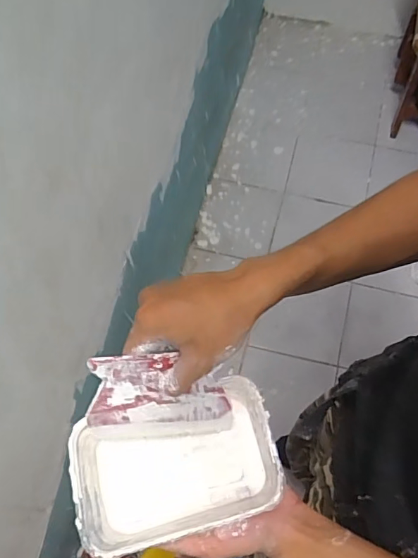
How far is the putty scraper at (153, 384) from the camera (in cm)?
39.4
